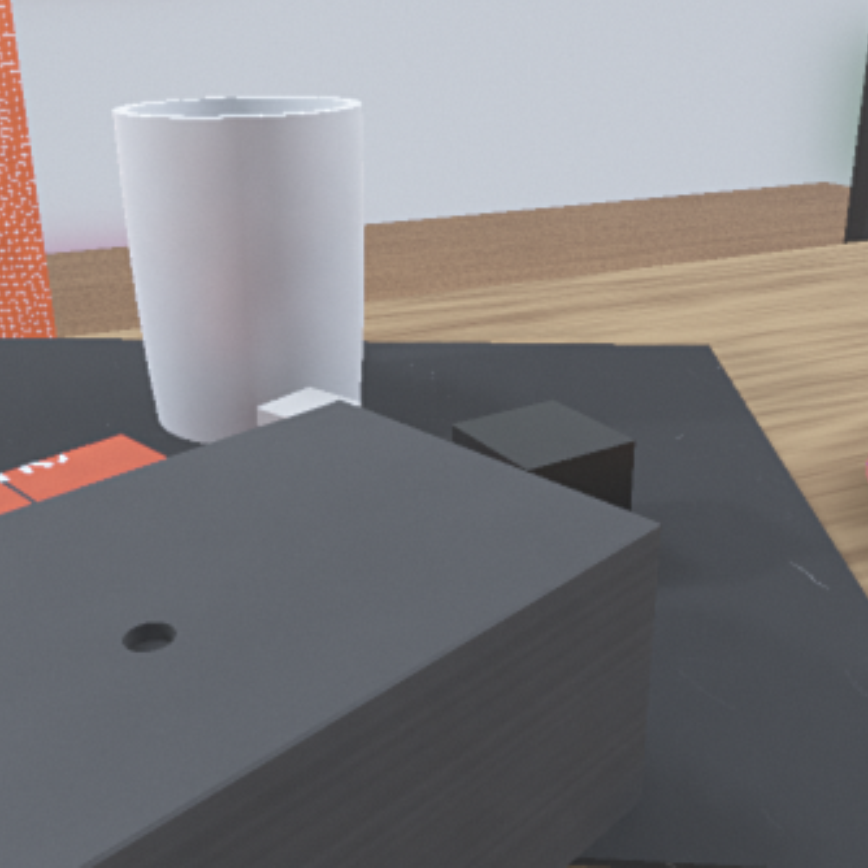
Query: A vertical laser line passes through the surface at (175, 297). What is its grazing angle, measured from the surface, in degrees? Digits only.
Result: 2
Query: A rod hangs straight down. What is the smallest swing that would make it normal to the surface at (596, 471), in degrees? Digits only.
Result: 90
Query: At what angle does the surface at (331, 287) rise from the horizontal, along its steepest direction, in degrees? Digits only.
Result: 88
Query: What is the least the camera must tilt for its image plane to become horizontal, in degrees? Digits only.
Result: 67
